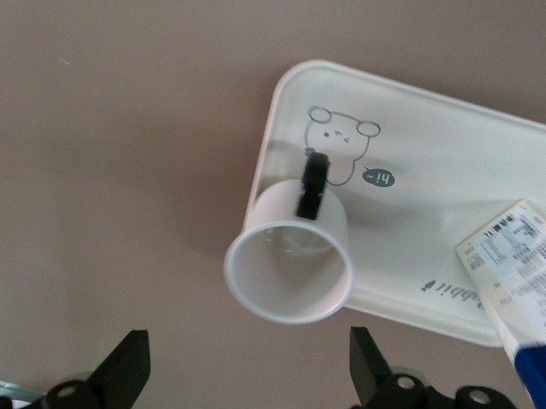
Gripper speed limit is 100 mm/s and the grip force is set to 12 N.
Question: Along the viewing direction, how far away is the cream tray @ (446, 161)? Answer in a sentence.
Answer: In this image, the depth of the cream tray @ (446, 161) is roughly 28.1 centimeters.

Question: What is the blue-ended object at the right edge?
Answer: A white package with printed labels

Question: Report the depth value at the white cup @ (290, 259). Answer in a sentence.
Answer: The distance from the camera to the white cup @ (290, 259) is 33.7 centimeters.

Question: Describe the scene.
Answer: A white cup with a black handle sits over the edge of a pale tray with a cartoon bear drawn on it. A white and blue package with printed labels lies at the right side of the tray. The surface below is plain brownish-grey, and black gripper fingers show at the bottom.

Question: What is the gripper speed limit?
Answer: The gripper speed limit is 100 mm/s.

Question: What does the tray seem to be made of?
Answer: Probably plastic

